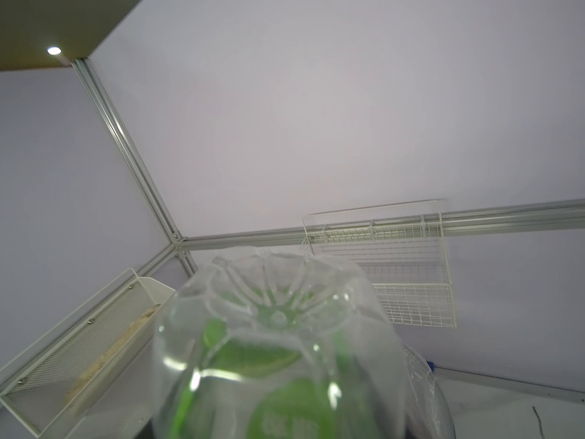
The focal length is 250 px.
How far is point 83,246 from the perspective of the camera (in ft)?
1.892

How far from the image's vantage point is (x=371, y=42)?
39.3 centimetres

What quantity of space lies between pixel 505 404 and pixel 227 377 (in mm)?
745

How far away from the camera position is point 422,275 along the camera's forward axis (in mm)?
565

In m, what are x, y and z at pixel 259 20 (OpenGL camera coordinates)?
(-0.061, 0.334, -0.429)

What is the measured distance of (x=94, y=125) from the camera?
0.619 metres

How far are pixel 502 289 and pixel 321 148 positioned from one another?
43.1 centimetres

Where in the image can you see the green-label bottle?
[277, 342]

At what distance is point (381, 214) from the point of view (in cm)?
52.4

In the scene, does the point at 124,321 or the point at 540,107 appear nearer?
the point at 540,107

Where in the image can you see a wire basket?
[397,273]

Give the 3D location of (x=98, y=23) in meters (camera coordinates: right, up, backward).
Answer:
(-0.423, 0.399, -0.488)

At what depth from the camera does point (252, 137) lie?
54.7 cm

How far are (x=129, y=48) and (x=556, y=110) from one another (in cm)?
81.0

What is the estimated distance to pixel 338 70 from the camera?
1.399 feet

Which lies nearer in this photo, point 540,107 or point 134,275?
point 540,107

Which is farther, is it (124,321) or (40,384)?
(124,321)

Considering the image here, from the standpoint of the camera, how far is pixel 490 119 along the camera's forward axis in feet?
1.291

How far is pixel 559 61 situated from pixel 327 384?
0.487 m
